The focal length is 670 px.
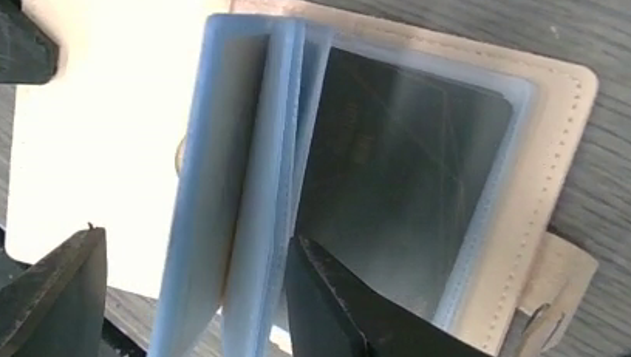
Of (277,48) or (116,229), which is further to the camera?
(116,229)

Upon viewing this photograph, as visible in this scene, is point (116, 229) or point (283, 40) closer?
point (283, 40)

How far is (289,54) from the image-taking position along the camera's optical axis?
160 mm

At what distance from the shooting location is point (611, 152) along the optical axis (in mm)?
169

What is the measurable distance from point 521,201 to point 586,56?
3.8 centimetres

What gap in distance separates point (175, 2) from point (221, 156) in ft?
0.191

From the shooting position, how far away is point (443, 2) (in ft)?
0.590

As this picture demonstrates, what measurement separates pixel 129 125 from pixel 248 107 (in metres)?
0.050

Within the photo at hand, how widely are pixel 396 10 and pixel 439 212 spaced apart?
5.6cm

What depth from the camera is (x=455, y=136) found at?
0.183 m

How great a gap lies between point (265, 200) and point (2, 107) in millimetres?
157

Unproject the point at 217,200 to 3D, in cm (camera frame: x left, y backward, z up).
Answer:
(2.2, -14.9, -0.5)

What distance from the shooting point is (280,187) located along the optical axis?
0.518 ft

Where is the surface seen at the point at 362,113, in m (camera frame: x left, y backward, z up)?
(-0.012, -0.193, 0.018)

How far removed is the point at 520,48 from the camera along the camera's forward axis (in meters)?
0.174

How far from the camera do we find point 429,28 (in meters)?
0.182

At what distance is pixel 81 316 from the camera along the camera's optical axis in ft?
0.388

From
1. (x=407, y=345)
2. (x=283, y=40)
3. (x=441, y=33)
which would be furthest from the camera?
(x=441, y=33)

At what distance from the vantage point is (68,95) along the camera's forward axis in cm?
18.8

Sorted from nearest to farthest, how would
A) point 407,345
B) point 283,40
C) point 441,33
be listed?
point 407,345, point 283,40, point 441,33

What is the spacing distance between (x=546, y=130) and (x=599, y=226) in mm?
26

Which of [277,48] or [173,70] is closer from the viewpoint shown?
[277,48]

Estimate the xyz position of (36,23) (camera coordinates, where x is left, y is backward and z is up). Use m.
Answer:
(0.080, -0.181, 0.044)
